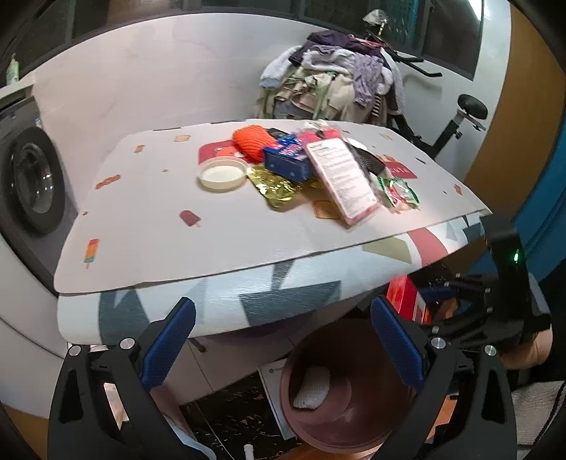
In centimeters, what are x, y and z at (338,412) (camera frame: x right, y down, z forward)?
(14.4, 45.1, 40.4)

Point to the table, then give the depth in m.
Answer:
(159,219), 0.280 m

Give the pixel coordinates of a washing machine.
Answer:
[32,184]

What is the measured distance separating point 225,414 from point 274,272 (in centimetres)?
54.3

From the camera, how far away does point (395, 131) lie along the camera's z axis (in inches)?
46.22

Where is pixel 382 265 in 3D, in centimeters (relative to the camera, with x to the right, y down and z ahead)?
(13.7, 4.1, 27.2)

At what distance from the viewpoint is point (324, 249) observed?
0.905 ft

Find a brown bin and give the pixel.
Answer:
(357,421)

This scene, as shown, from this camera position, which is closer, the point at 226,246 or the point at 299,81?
the point at 226,246

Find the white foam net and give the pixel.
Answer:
(311,389)

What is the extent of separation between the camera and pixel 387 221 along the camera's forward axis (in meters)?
0.33

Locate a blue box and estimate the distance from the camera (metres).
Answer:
[288, 161], 0.311 metres

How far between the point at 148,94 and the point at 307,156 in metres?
1.06

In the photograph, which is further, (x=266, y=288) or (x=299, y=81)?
(x=299, y=81)

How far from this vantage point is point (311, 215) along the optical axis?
1.038 ft

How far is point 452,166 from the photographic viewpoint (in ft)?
3.65

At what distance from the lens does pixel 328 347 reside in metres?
0.44

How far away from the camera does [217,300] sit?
218 mm

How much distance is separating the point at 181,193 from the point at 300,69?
0.95 meters

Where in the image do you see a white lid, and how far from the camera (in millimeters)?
[223, 173], 367 millimeters

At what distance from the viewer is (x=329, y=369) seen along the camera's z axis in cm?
49.5

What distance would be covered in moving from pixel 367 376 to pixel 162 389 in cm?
58.4

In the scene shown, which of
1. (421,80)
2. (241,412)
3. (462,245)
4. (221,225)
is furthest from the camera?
(421,80)
